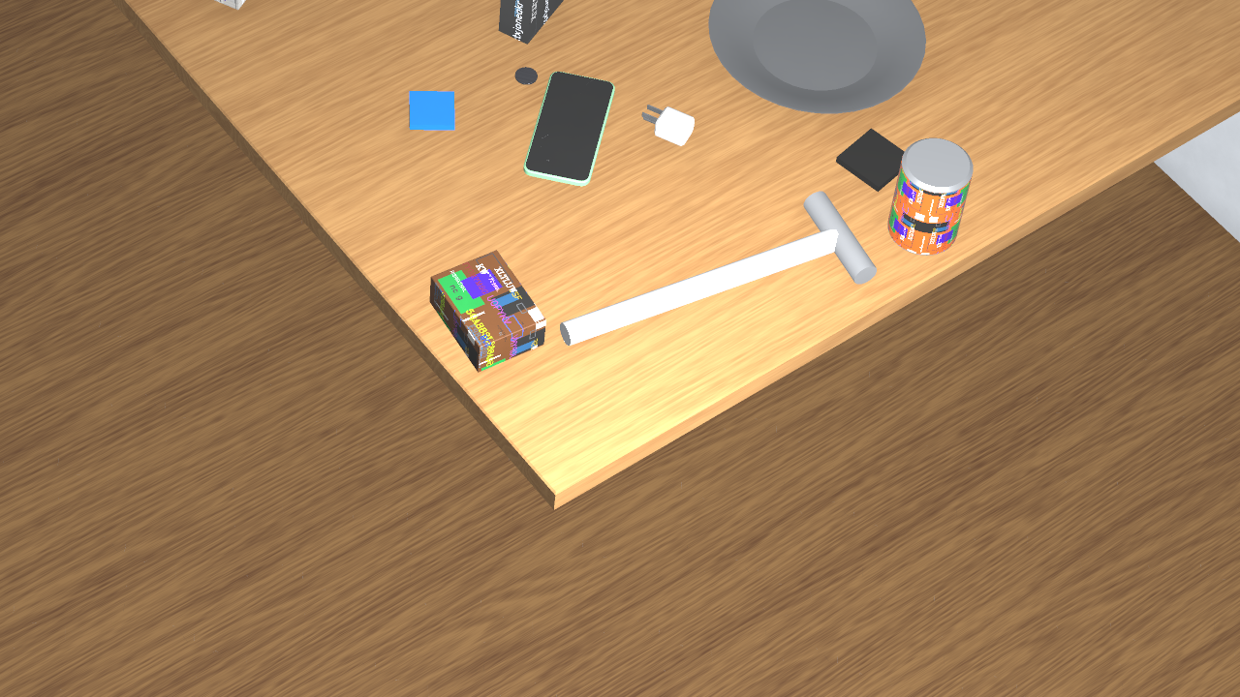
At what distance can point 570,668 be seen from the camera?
404.0 centimetres

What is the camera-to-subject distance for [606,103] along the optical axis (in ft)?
11.135

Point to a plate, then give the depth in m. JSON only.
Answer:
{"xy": [820, 49], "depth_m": 3.470}

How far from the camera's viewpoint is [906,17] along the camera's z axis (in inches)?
137.38

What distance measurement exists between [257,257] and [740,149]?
1208mm

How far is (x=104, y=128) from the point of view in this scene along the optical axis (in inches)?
178.17

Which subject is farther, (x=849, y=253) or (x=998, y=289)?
(x=998, y=289)

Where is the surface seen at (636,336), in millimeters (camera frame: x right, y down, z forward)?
(17, -12, 3217)

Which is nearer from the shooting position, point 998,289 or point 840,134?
point 840,134

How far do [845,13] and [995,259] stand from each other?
1.065 metres

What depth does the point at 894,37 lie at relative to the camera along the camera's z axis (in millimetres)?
3481

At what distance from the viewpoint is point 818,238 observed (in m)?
3.280

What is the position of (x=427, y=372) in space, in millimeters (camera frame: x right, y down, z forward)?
(-262, 32, 4307)

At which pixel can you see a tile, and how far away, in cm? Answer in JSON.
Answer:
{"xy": [872, 160], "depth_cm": 337.3}

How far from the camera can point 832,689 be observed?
405.0 centimetres

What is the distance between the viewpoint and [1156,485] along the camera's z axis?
14.057 ft

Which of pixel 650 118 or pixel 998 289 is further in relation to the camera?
pixel 998 289

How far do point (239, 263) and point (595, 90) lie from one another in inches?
44.23

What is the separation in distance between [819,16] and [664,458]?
0.924m
